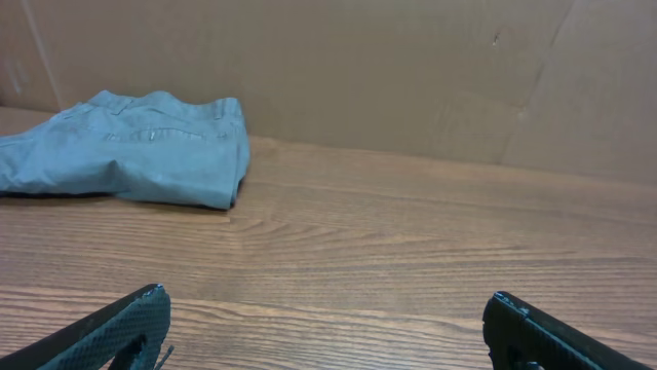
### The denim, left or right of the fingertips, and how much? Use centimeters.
22.9 left

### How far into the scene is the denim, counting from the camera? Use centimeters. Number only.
42.4

